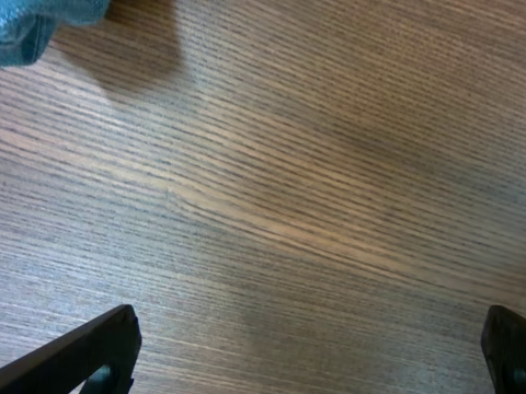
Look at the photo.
Relative to the gripper, how far over to the left or right is the blue garment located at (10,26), in millimeters? Digits only. Count left as positive. +66
Vertical misalignment, gripper frame, to the blue garment: how much and which way, in millimeters? Digits only. Positive means up. +72
How much more must the gripper move forward for its fingers to be level with the blue garment, in millimeters? Digits only. 15
